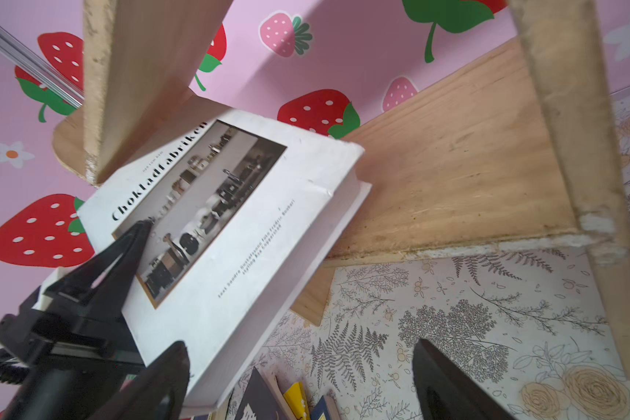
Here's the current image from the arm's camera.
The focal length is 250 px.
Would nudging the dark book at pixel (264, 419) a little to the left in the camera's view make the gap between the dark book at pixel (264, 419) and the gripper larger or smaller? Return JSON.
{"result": "larger"}

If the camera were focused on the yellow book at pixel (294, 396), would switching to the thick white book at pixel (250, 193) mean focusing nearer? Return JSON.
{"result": "yes"}

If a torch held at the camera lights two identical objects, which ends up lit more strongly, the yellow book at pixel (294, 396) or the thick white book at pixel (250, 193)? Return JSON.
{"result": "the thick white book"}

